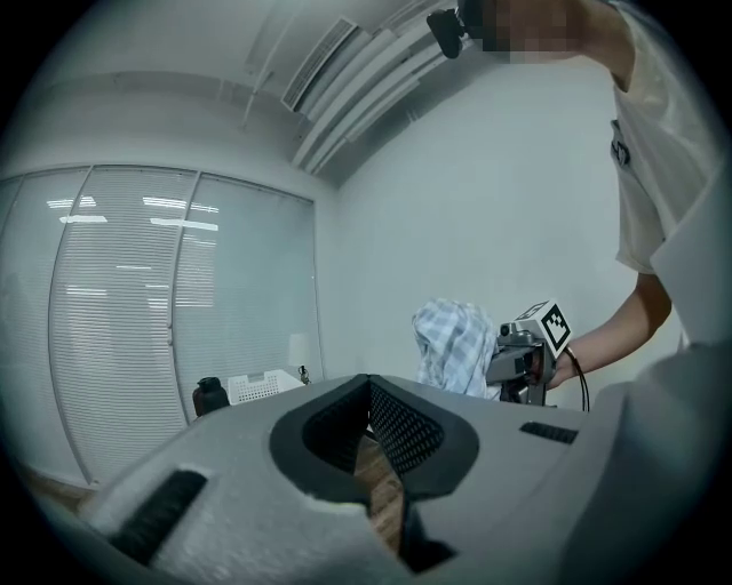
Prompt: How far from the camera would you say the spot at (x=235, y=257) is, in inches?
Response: 42.4

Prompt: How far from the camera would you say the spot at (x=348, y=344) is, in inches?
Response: 60.3

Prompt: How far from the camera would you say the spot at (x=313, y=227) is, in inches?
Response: 62.4

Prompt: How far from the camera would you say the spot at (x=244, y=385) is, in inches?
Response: 24.8

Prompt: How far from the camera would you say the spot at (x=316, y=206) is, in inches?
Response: 63.9

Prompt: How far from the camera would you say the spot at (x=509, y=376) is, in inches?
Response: 6.0

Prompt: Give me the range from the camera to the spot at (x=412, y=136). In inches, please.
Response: 47.0

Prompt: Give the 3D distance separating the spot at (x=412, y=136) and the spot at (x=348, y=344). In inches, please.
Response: 77.6

